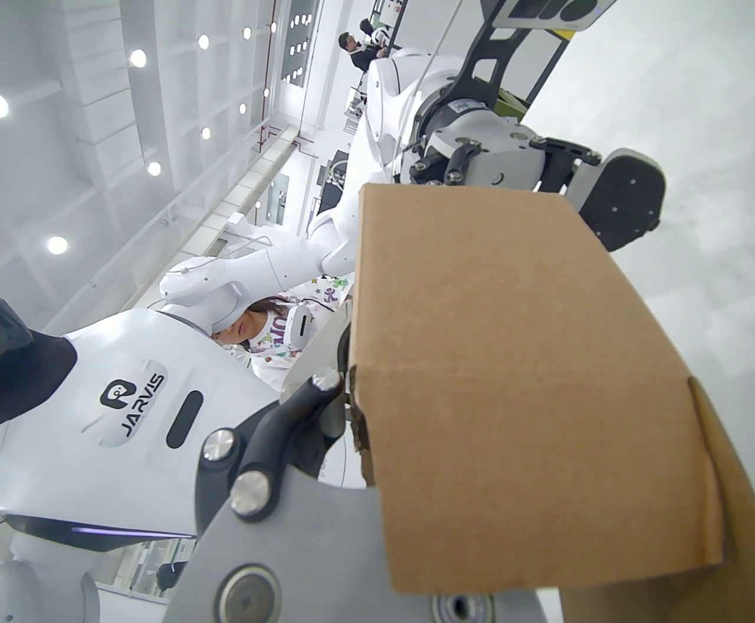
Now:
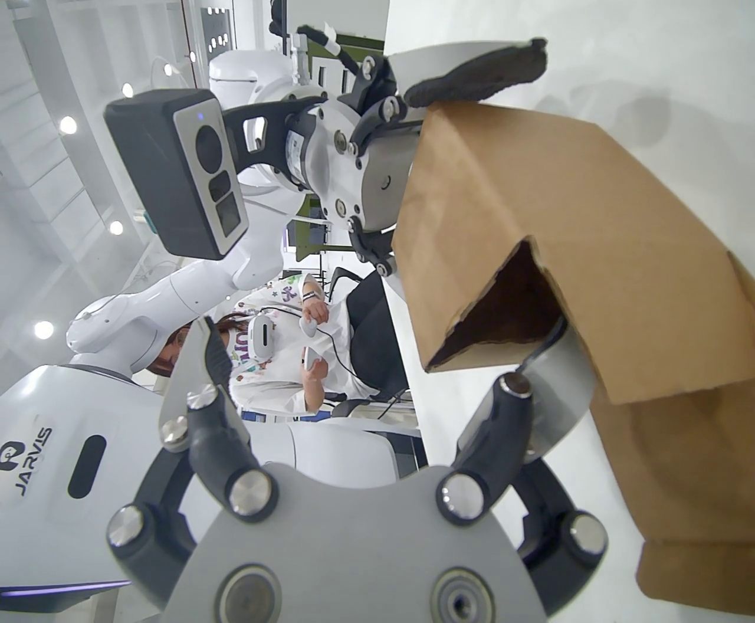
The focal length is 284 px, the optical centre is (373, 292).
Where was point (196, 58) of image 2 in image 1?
[276, 30]
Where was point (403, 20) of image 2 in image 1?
[561, 105]
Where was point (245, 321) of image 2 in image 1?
[285, 306]
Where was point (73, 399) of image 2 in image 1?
[180, 351]
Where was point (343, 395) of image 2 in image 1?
hidden
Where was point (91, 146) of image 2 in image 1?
[154, 84]
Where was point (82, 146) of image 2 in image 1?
[146, 82]
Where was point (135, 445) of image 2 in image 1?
[226, 407]
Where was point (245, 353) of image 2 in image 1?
[280, 337]
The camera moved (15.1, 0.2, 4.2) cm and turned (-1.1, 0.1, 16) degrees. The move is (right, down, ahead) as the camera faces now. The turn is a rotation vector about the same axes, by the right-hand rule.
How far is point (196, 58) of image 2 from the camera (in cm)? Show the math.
Same point in image 1: (276, 30)
Lens distortion: too large to triangulate
Estimated depth ≈ 517.2 cm
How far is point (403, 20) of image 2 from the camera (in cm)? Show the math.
Same point in image 1: (561, 105)
Lens distortion: too large to triangulate
Estimated depth ≈ 34.9 cm
